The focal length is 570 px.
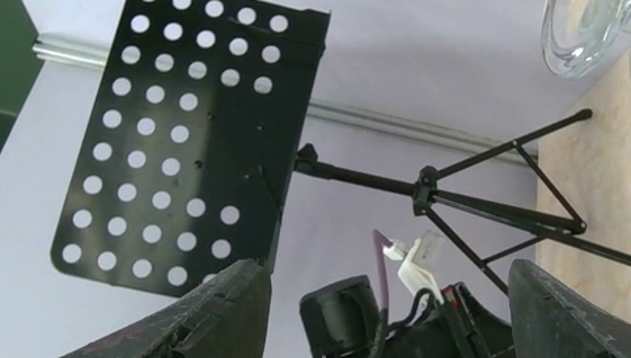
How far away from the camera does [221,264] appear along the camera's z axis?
71.3 cm

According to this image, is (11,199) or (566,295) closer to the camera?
(566,295)

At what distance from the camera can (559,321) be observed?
0.10 m

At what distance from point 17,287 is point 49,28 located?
1.464ft

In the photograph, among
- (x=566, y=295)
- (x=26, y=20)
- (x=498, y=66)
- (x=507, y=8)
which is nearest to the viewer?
(x=566, y=295)

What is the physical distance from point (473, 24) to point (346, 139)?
1.126 feet

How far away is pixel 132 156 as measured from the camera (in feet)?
2.43

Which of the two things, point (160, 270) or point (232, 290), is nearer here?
point (232, 290)

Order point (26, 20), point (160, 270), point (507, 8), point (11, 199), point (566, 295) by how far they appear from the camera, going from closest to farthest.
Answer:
point (566, 295) < point (160, 270) < point (507, 8) < point (11, 199) < point (26, 20)

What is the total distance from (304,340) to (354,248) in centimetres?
17.6

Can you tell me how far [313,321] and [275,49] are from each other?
0.39 m

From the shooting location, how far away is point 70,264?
72.1cm

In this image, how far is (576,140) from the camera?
89.1 centimetres

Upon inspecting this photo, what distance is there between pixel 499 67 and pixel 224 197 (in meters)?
0.48

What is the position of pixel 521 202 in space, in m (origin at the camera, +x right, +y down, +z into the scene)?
(0.399, 0.045, 1.049)

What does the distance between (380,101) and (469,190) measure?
0.24m

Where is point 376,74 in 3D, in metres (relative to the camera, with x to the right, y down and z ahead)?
(0.108, -0.181, 0.978)

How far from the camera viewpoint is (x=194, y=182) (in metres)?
0.73

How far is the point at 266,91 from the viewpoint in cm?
74.3

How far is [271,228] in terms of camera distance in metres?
0.71

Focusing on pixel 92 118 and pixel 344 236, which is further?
pixel 344 236

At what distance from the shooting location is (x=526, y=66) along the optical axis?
875mm

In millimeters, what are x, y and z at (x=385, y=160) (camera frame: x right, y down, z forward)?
(135, -34, 1061)
